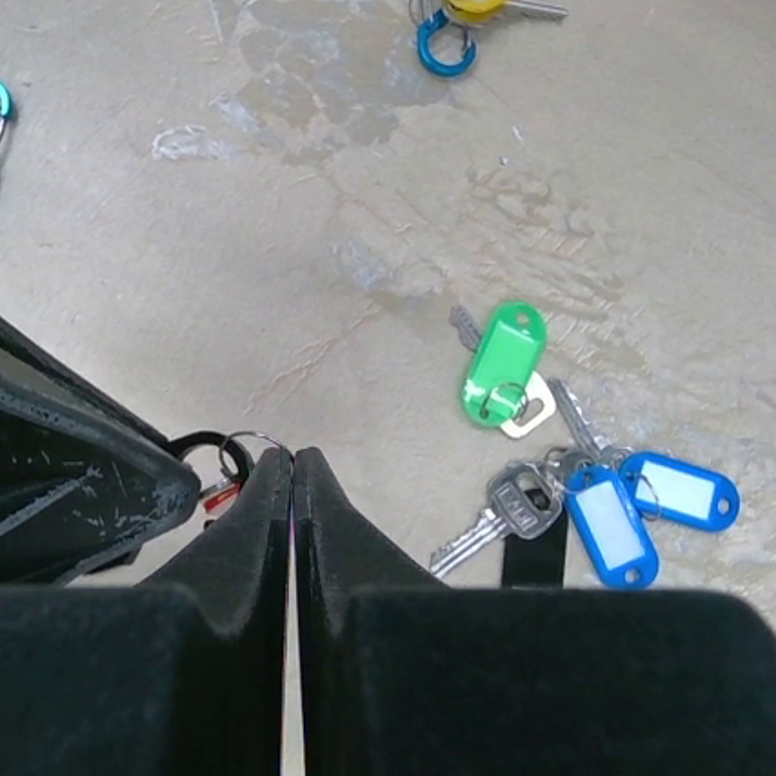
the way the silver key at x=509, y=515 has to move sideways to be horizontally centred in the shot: left.
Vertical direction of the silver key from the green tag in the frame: down
